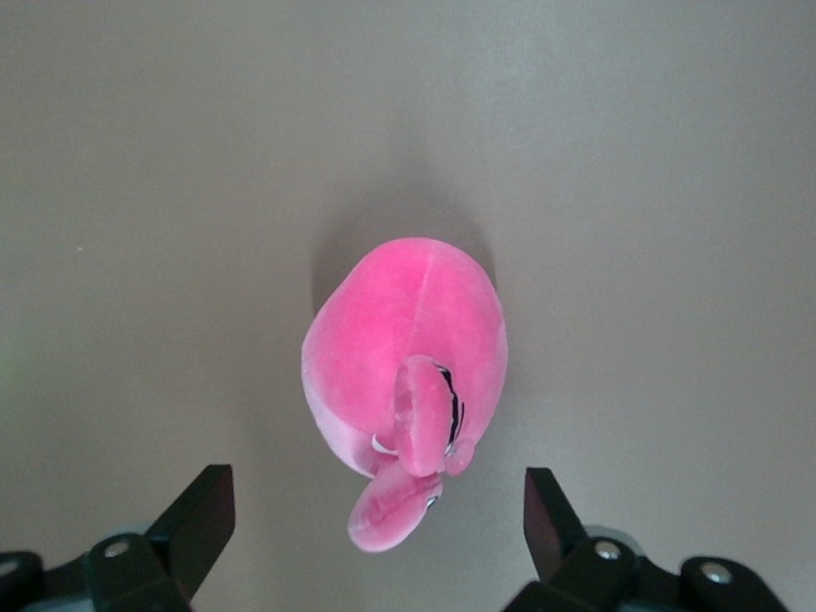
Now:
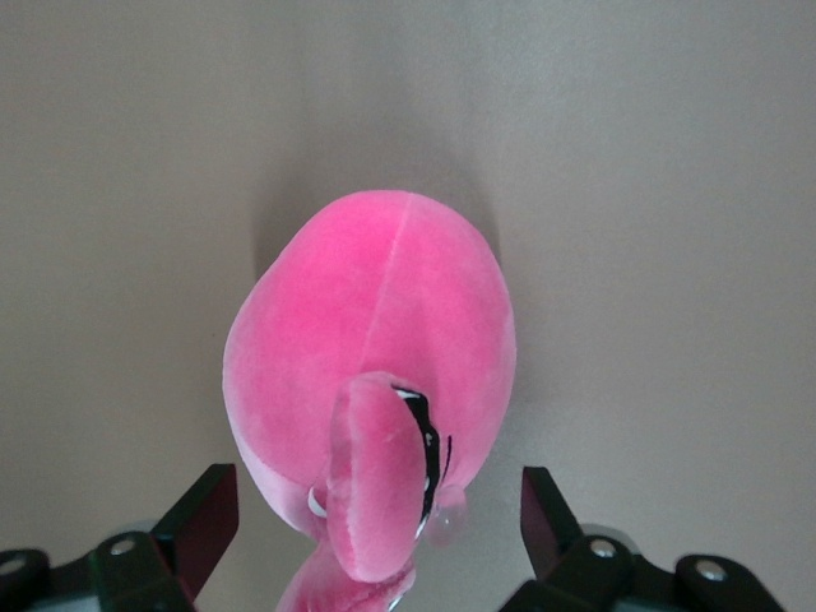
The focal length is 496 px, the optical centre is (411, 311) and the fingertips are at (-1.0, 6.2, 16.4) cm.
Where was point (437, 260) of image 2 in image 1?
[454, 287]
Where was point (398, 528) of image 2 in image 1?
[438, 438]
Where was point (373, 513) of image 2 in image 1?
[425, 428]
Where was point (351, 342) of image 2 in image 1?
[400, 340]
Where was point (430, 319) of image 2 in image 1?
[450, 325]
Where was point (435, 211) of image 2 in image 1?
[451, 253]
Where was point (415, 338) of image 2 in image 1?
[440, 338]
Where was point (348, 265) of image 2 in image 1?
[395, 290]
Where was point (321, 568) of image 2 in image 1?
[384, 478]
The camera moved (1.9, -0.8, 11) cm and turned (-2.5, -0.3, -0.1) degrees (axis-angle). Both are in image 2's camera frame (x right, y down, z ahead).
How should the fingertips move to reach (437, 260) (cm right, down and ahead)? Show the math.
In image 1: (454, 287)
Lens distortion: small
Without the rotation = (454, 287) rotated by (2.5, 0.3, 0.1) degrees = (457, 265)
Parallax in x = 457 - 437 = 20 px
Pixels from centre = 457 - 411 = 46 px
Depth = (focal length * move right - pixels from centre * move ahead) / parallax = (496 * 1.9 - 46 * 11) / 20 = (942.4 - 506) / 20 = 436.4 / 20 = 21.8 cm
Right of the camera = (x - centre x) * depth / focal length = (437 - 411) * 21.8 / 496 = 1.1 cm
Down from the camera = (y - centre y) * depth / focal length = (260 - 311) * 21.8 / 496 = -2.2 cm
From the fingertips = (right, down, depth) - fingertips = (1.1, -2.2, 21.8) - (-1.0, 6.2, 16.4) = (2.1, -8.4, 5.4) cm
Between the fingers? no
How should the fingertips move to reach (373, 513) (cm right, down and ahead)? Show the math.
In image 1: (425, 428)
Lens distortion: small
Without the rotation = (425, 428) rotated by (2.5, 0.3, 0.1) degrees = (427, 405)
Parallax in y = 405 - 513 = -108 px
Pixels from centre = 405 - 311 = 94 px
Depth = (focal length * move down - pixels from centre * move ahead) / parallax = (496 * (-0.8) - 94 * 11) / (-108) = (-396.8 - 1034) / (-108) = -1430.8 / (-108) = 13.2 cm
Right of the camera = (x - centre x) * depth / focal length = (373 - 411) * 13.2 / 496 = -1.0 cm
Down from the camera = (y - centre y) * depth / focal length = (513 - 311) * 13.2 / 496 = 5.4 cm
From the fingertips = (right, down, depth) - fingertips = (-1.0, 5.4, 13.2) - (-1.0, 6.2, 16.4) = (0.0, -0.8, -3.2) cm
Between the fingers? maybe
